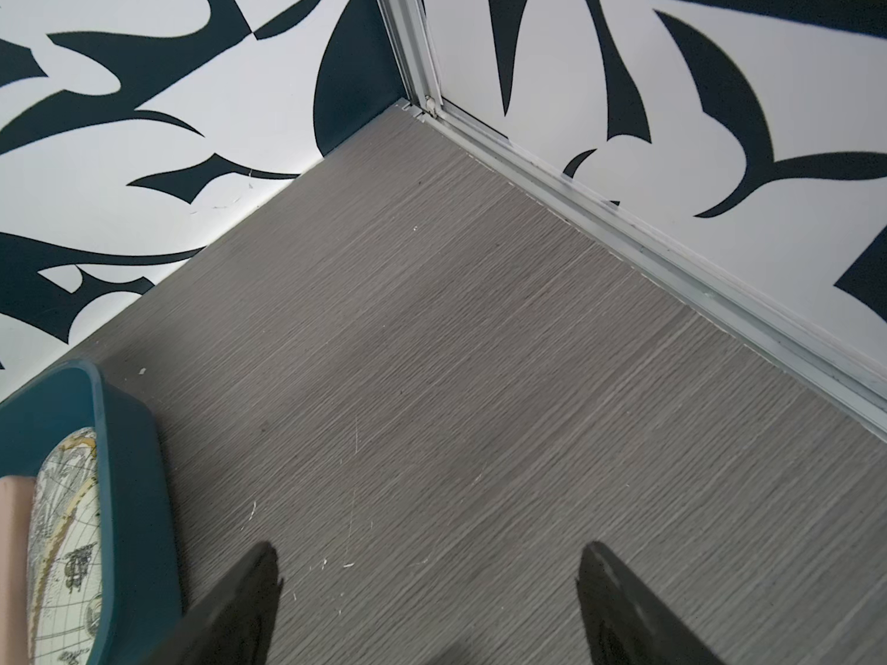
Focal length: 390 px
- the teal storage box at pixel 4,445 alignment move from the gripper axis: Left by 37 cm, down by 14 cm.
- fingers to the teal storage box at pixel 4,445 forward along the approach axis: 19 cm.
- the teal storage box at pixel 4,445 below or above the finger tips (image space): Above.
